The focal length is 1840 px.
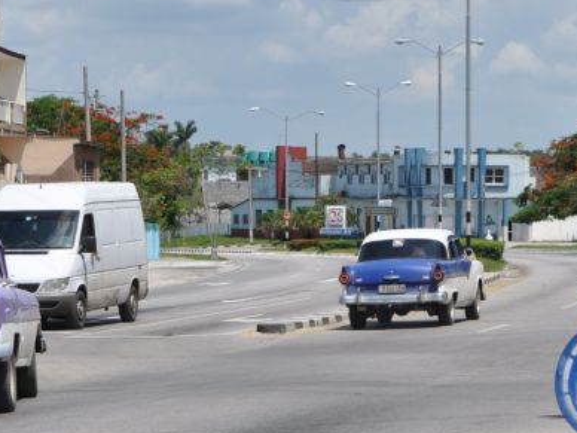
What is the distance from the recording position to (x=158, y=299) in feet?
155

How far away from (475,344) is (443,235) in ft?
20.7

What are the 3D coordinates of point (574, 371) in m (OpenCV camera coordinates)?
(1.44, 0.78, 9.23)

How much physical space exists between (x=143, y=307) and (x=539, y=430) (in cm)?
2838

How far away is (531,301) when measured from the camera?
137 feet

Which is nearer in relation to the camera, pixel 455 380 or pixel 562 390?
pixel 562 390

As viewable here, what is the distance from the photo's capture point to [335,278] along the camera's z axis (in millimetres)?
59175

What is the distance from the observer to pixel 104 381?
22.6 metres

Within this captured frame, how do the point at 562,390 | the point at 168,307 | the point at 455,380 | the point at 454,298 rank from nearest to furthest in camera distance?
the point at 562,390
the point at 455,380
the point at 454,298
the point at 168,307

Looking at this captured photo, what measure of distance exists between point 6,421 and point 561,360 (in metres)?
9.29

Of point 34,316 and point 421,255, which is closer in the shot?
point 34,316

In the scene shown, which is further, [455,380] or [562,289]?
[562,289]

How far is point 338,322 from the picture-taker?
35.5m

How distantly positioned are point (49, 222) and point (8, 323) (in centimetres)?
1573

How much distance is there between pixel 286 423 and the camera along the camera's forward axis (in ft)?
54.7

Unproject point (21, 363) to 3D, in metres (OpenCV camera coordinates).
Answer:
(-2.78, 1.54, 19.42)

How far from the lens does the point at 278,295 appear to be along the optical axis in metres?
48.3

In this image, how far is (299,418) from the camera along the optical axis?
17052mm

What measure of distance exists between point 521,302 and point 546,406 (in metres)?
23.9

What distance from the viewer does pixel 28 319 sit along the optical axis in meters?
19.5

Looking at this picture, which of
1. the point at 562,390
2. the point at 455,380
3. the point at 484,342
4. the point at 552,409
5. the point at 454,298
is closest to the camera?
the point at 562,390

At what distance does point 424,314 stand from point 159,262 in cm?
4127

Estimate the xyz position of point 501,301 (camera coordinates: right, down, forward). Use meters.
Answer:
(4.91, 1.95, 42.27)
